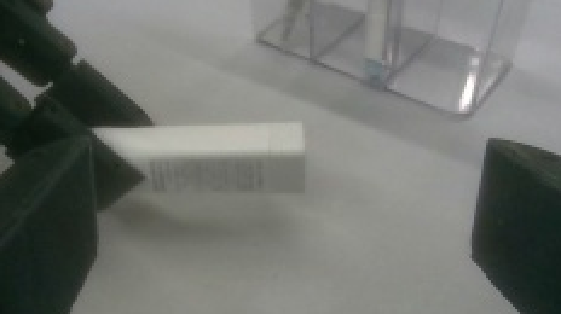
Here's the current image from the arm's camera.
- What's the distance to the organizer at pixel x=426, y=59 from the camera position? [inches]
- About 9.1 inches.
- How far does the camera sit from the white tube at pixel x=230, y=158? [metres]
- About 0.178 metres.
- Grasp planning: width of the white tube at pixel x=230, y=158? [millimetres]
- About 23 millimetres.
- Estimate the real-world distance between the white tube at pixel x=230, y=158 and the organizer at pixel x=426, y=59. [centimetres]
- About 11.0 centimetres.
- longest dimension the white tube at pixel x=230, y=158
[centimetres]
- About 6.1 centimetres.
